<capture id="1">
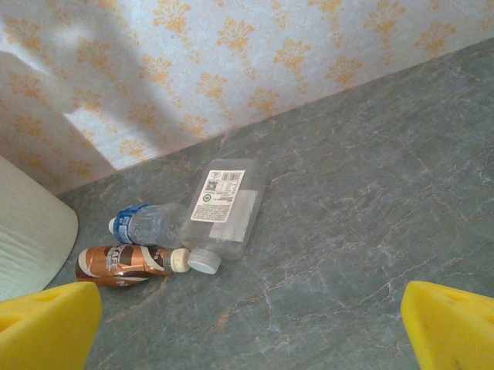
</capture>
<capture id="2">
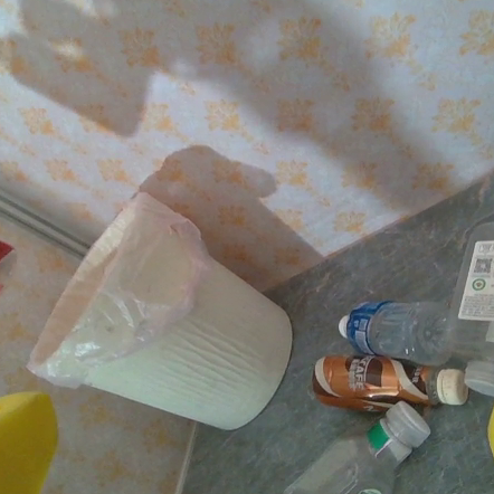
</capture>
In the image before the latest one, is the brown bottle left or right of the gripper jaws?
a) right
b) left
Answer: b
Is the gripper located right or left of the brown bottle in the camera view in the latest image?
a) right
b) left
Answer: b
